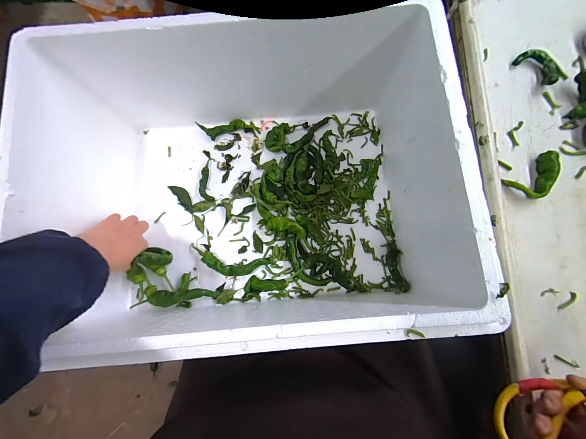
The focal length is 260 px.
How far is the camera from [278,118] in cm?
59.4

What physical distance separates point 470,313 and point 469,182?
14.7cm

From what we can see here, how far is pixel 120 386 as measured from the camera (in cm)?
106.6

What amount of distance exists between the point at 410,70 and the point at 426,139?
0.121m

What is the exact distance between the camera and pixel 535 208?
39.2cm

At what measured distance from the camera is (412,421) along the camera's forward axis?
346 millimetres

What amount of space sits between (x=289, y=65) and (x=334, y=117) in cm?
17.7

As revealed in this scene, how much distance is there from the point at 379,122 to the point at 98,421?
1439mm

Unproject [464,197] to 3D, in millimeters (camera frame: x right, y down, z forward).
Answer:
(202, -26, 309)

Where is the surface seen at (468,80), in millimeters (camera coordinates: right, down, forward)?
(282, -223, 423)

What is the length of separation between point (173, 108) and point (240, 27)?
0.241 m

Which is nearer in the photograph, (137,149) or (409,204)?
(409,204)

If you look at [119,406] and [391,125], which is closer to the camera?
[391,125]

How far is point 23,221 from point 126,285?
0.227 meters

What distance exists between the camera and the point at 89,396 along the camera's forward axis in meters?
1.034

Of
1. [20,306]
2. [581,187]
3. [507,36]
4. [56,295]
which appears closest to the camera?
[20,306]

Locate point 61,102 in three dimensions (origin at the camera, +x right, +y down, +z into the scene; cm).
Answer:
(-35.5, -17.9, 40.4)

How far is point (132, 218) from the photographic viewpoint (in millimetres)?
483

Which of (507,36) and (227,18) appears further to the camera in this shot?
(507,36)

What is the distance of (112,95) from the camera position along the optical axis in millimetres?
466

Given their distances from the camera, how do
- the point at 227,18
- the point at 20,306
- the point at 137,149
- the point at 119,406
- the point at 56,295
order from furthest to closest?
1. the point at 119,406
2. the point at 137,149
3. the point at 227,18
4. the point at 56,295
5. the point at 20,306

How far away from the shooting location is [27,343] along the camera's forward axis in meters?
0.223

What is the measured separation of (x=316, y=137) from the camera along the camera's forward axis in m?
0.580
